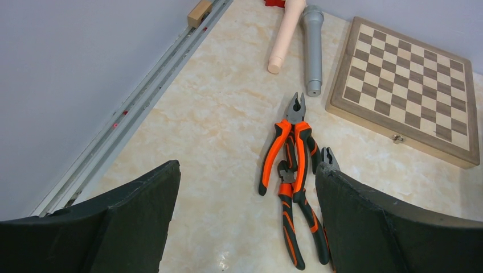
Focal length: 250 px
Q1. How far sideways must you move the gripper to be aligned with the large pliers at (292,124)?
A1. 78 millimetres to the right

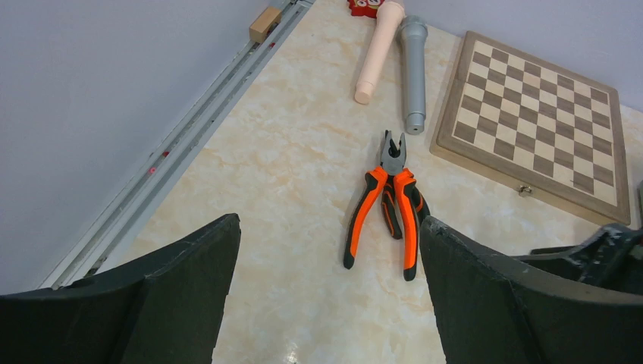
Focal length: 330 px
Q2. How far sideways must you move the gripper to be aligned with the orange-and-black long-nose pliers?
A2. 79 millimetres to the right

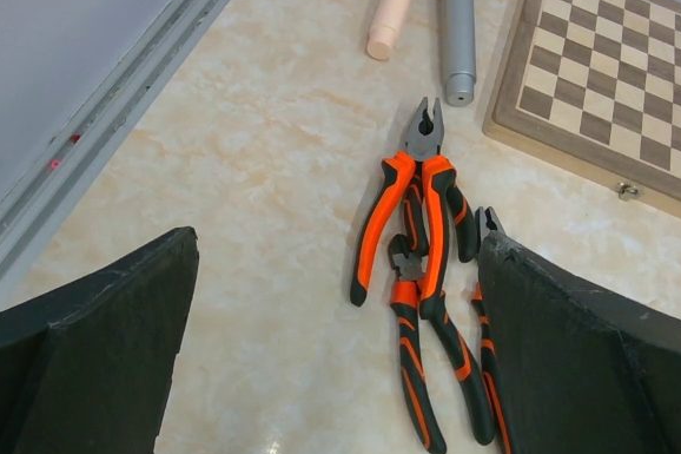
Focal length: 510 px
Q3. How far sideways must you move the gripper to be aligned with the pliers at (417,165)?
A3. 70 millimetres to the right

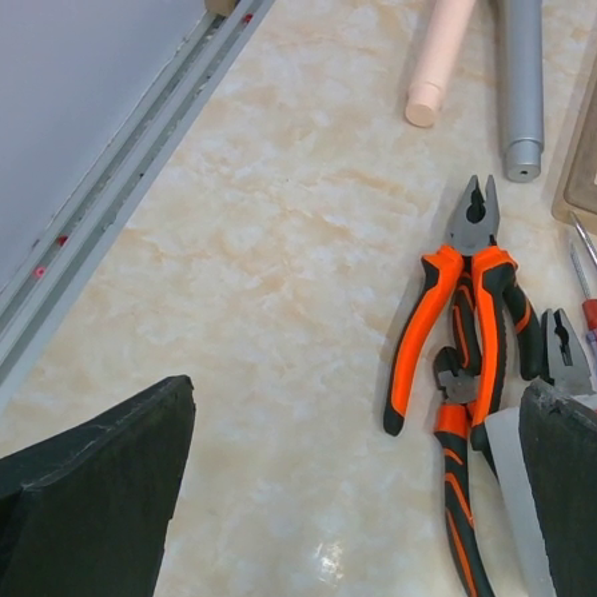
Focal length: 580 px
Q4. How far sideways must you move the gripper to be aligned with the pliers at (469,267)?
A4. 79 millimetres to the right

